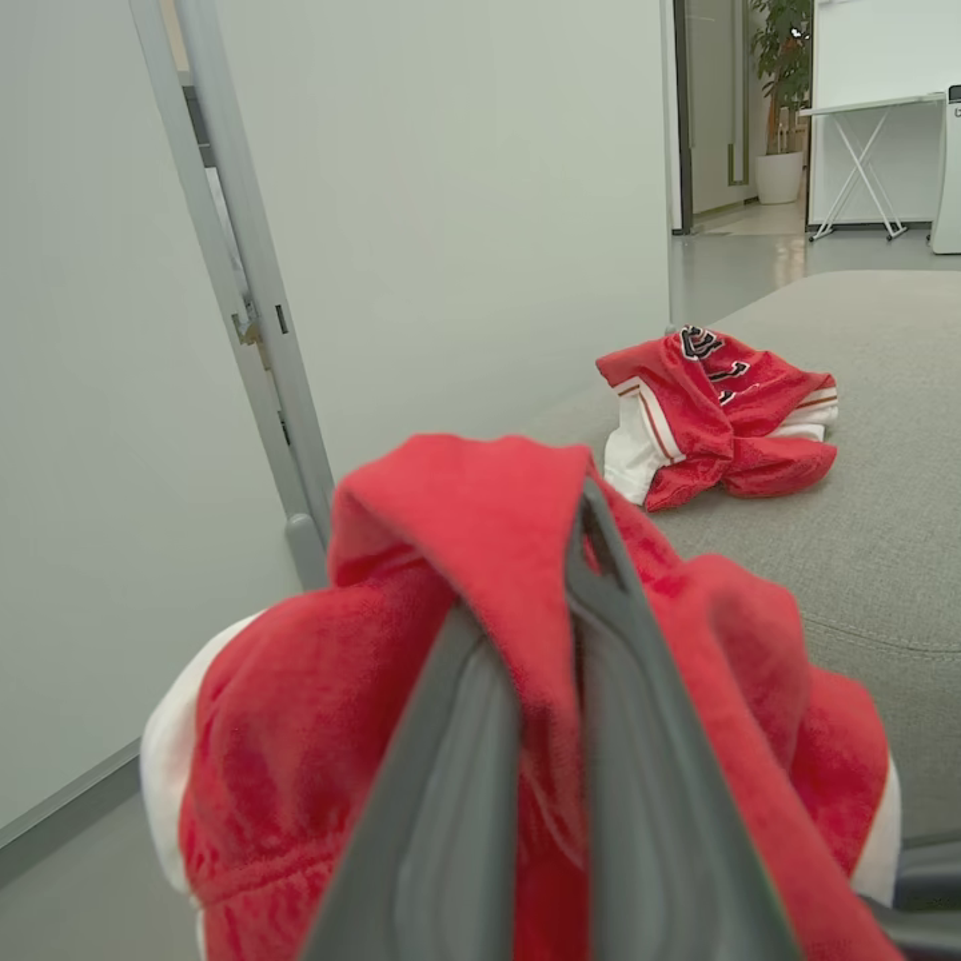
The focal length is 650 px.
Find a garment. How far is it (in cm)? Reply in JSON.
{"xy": [728, 415], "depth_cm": 52.0}
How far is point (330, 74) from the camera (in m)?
0.758
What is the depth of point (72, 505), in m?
0.638
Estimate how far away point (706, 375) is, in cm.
54.1
